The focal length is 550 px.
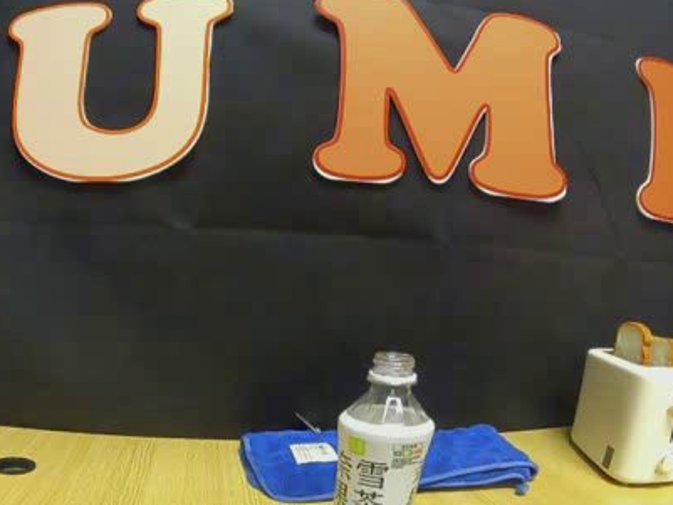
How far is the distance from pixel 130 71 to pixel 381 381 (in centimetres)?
58.1

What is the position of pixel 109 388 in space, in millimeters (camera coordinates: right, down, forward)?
(-292, 201, 633)

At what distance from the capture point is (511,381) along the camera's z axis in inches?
30.50

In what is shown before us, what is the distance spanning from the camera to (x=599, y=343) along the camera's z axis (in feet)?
2.670

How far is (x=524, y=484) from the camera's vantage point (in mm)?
536

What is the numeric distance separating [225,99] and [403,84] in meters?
0.248

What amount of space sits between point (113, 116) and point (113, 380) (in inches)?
15.78

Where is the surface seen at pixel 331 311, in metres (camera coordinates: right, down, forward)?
(-0.006, 0.088, 0.713)

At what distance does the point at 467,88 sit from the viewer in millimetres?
751

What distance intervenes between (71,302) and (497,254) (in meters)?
0.598

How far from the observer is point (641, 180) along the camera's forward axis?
2.753 feet

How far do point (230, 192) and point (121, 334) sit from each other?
0.838 feet

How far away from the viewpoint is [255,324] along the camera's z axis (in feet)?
2.260

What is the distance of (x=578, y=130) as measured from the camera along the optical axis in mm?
798

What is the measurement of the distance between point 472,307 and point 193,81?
52.3 cm

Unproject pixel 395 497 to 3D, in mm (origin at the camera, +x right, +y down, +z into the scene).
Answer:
(46, 174, 310)

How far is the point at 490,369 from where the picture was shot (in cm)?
76.7

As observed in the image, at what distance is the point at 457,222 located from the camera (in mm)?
752
